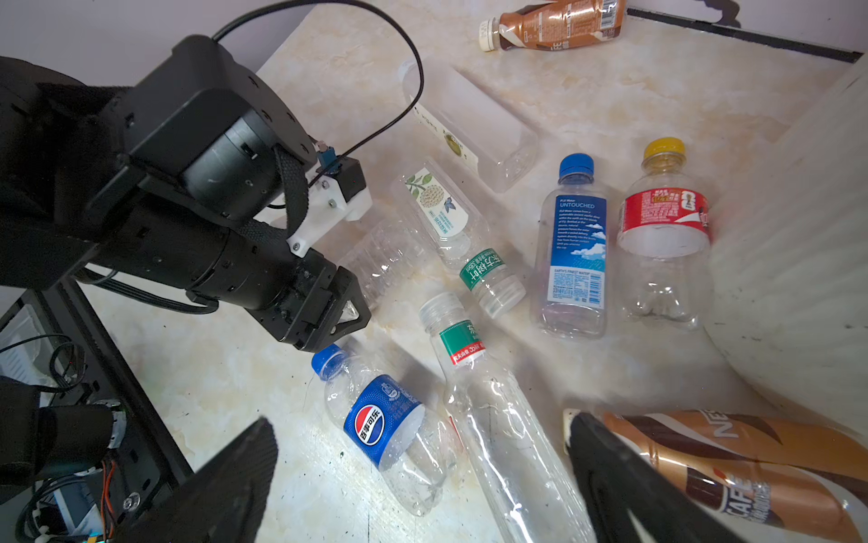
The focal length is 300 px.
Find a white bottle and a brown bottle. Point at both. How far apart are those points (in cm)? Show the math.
White bottle: at (568, 298), depth ≈ 24.1 cm
Brown bottle: at (556, 25), depth ≈ 35.5 cm
Offset in the image plane ≈ 28.7 cm
Depth offset = 35.5 − 24.1 = 11.4 cm
Straight-line distance = √(offset in the image plane² + depth offset²) = √(28.7² + 11.4²) = 30.9 cm
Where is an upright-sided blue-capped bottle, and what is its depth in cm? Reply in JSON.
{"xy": [399, 432], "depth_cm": 23.1}
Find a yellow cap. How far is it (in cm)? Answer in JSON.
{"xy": [667, 144], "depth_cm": 27.3}
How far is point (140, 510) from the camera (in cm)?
30.6
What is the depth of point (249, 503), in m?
0.08
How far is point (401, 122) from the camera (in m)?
0.41
